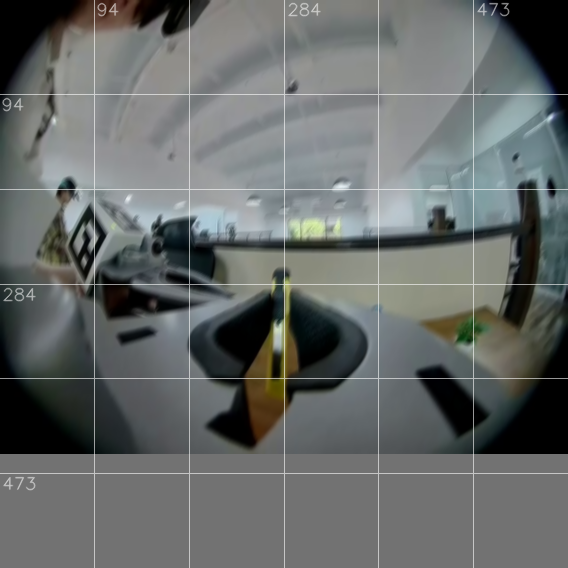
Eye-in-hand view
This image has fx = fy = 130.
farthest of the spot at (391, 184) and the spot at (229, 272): the spot at (391, 184)
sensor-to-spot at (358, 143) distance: 10.4 feet
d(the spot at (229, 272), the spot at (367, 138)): 14.5 feet
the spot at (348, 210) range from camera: 17.7 feet
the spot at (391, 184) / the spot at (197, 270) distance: 13.1 feet
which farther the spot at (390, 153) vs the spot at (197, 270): the spot at (390, 153)
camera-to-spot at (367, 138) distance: 9.7 feet
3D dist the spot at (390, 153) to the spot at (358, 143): 3.8 feet
